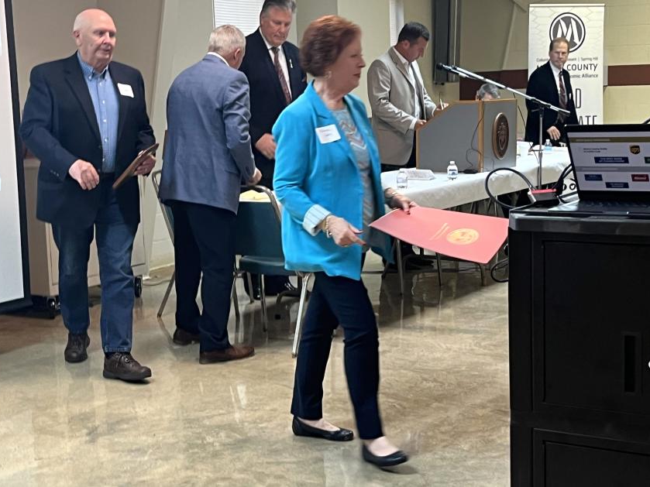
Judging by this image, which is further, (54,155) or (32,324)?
(32,324)

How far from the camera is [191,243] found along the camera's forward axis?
15.1 ft

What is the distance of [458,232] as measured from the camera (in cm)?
258

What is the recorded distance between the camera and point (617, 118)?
34.4 ft

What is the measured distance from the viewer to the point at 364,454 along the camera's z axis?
3.00 meters

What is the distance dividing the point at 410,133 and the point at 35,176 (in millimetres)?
2312

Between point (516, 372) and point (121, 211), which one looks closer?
point (516, 372)

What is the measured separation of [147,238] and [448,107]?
2226 millimetres

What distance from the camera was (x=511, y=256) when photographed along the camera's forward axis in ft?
6.60

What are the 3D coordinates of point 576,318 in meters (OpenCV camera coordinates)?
(0.51, 0.15, 1.96)

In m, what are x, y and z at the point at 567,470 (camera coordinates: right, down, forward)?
(0.51, 0.48, 2.02)

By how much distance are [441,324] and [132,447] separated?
2.11 meters

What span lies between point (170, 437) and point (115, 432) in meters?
0.22

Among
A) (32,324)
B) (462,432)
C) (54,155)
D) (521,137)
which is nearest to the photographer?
(462,432)

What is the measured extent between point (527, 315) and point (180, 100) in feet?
8.42

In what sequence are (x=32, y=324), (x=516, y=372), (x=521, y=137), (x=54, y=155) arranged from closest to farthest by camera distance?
1. (x=516, y=372)
2. (x=54, y=155)
3. (x=32, y=324)
4. (x=521, y=137)

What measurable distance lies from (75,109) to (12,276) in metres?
1.04

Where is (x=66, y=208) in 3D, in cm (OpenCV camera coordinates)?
(-110, -15, 406)

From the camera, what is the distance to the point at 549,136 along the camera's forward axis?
23.8ft

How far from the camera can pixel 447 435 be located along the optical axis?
10.8 ft

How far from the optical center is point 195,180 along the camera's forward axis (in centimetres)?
417

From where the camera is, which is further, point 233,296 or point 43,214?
point 233,296

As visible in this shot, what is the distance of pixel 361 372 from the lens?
9.59 feet
